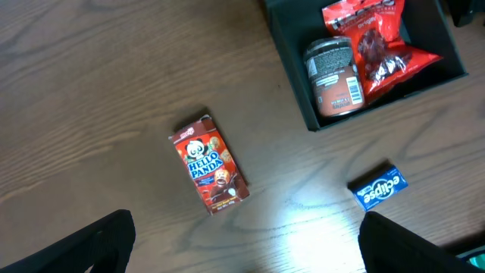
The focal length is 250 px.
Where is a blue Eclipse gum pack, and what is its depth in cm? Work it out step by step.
Pixel: (384, 186)
Edge pixels: (357, 201), (402, 174)
Size in pixels = √((402 - 357)² + (201 - 174)²) = 52 px
Real size ≈ 7.9 cm
Distance = focal length × real size / size in pixels = 250 × 7.9 / 52 = 38.0 cm
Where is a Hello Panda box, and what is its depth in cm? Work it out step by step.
Pixel: (199, 143)
Edge pixels: (189, 125), (231, 204)
Size in pixels = √((231 - 189)² + (204 - 125)²) = 89 px
Real size ≈ 14.0 cm
Distance = focal length × real size / size in pixels = 250 × 14.0 / 89 = 39.3 cm
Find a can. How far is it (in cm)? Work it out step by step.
Pixel: (330, 65)
Edge pixels: (324, 39), (342, 115)
Size in pixels = √((342 - 324)² + (115 - 39)²) = 78 px
Real size ≈ 10.6 cm
Distance = focal length × real size / size in pixels = 250 × 10.6 / 78 = 34.0 cm
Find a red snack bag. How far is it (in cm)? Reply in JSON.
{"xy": [364, 20], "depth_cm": 35.3}
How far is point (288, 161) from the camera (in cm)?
41.5
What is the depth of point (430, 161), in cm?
38.9
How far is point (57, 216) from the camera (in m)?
0.471
